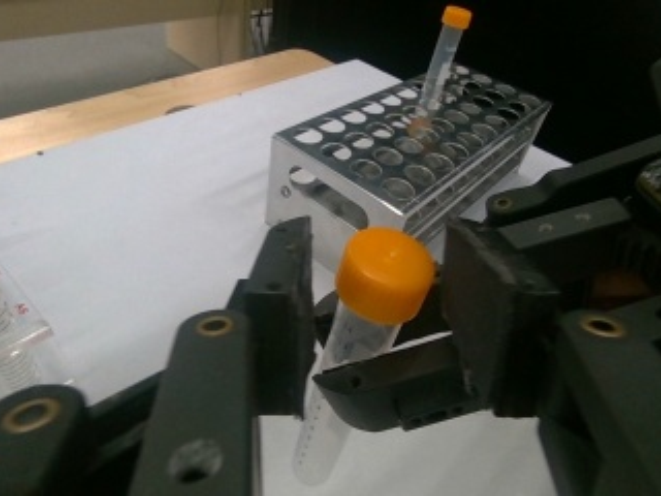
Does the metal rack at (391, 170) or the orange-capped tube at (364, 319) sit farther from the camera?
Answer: The metal rack
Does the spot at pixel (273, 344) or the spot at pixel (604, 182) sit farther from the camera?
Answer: The spot at pixel (604, 182)
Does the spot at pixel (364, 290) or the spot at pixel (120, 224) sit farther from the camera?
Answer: The spot at pixel (120, 224)
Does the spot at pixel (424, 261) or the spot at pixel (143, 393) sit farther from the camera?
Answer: The spot at pixel (424, 261)
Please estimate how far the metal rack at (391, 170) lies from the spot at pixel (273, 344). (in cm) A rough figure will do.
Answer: 21 cm
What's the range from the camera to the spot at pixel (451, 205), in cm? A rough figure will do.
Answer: 31 cm
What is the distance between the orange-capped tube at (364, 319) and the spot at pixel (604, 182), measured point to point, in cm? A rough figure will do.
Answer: 9 cm
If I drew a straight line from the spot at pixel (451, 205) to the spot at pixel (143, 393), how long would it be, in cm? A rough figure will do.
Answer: 27 cm
